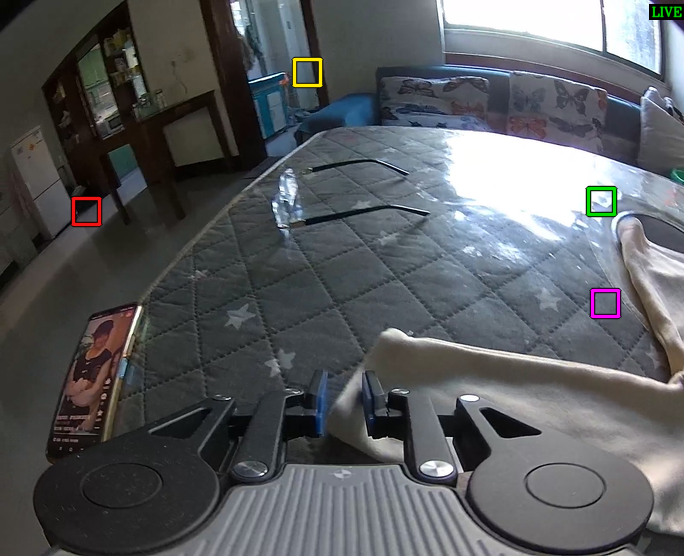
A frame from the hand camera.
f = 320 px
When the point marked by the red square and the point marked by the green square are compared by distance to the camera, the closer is the point marked by the green square.
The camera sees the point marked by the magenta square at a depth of 19.2cm.
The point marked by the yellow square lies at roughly 324.4cm from the camera.
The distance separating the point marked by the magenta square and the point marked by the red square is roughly 463.6cm.
